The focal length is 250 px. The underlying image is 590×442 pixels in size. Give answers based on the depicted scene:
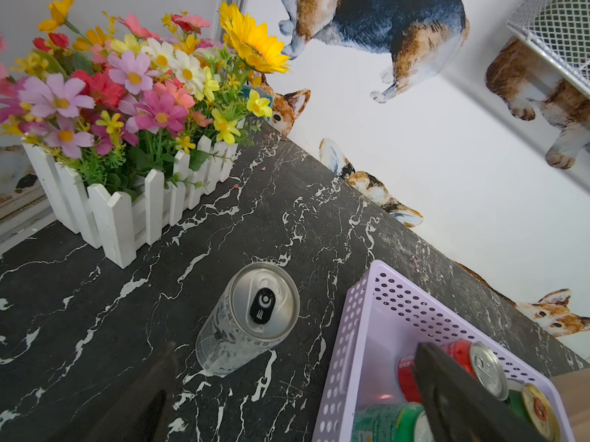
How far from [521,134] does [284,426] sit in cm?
54.8

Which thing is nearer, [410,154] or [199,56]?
[199,56]

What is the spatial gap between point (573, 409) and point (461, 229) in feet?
1.02

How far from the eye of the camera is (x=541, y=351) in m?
0.54

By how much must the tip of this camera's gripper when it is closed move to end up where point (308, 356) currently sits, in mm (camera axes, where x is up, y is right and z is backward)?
(-113, 15, -222)

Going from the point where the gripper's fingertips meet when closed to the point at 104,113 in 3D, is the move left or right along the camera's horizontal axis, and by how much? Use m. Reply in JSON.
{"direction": "left", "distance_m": 0.126}

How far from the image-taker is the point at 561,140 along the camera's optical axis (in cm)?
39.7

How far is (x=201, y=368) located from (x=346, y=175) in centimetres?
46.2

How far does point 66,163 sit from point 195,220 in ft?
0.61

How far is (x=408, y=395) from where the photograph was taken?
0.34 m

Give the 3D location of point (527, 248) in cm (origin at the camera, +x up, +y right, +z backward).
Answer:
(-5.5, 49.7, -52.0)

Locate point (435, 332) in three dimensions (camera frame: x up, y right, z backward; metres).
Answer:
(-0.162, 0.219, -0.384)

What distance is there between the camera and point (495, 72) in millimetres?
381

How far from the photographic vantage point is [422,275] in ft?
1.65

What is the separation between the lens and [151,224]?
27.9 centimetres

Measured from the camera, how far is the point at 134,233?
273mm

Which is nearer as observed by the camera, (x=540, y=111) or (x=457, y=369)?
(x=457, y=369)

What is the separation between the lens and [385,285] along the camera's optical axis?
1.194ft

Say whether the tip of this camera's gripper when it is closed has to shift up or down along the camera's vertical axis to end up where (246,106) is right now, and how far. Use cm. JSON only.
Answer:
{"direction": "up", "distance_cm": 15.7}

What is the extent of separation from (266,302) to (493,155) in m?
0.50

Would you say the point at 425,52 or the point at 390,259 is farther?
the point at 390,259

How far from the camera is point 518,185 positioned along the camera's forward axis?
1.506ft

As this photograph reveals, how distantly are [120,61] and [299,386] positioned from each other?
339mm

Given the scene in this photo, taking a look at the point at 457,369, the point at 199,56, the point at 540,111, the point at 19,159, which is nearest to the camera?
the point at 457,369

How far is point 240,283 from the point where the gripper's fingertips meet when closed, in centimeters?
9.5

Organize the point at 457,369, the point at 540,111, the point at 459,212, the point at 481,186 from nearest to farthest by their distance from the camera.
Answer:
the point at 457,369
the point at 540,111
the point at 481,186
the point at 459,212

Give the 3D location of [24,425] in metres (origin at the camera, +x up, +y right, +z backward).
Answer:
(-0.150, -0.211, -0.200)
